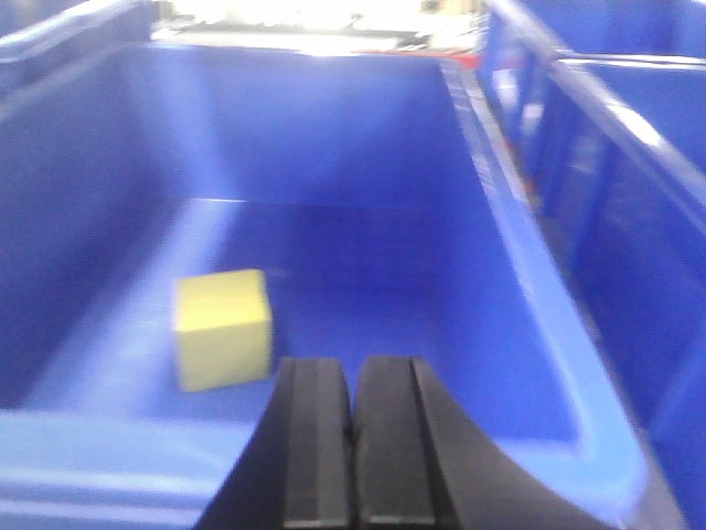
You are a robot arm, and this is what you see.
### Estimate the distance between the camera and the point at (210,101). Report lengths in mm.
560

### Estimate the true distance between the point at (498,335) and the point at (534,335). Report lengths in mm.
54

### Measure the point at (210,101) to the point at (594,124), straight line. Report lengths in mm.
362

### What's the camera depth reading for the point at (534,335) in mm?
225

### How far is the point at (594,124) from where the picture was taken in mm?
438

